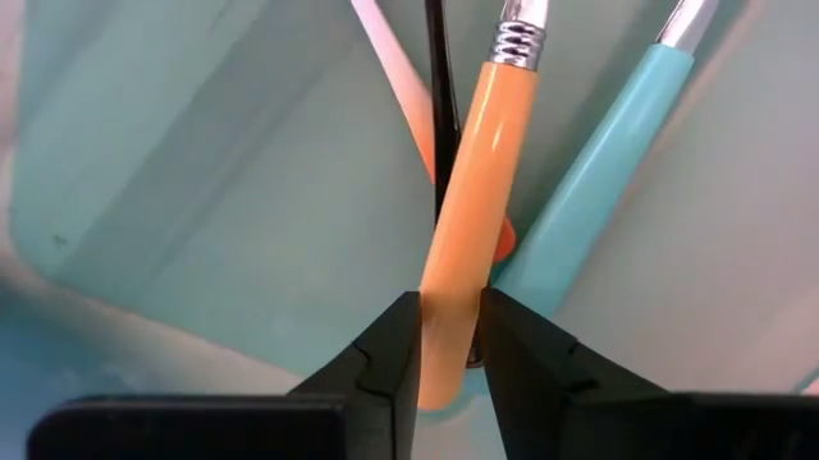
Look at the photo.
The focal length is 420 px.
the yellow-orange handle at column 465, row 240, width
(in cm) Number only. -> 1.4
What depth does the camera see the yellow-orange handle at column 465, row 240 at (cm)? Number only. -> 9.9
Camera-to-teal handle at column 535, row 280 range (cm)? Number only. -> 11.3
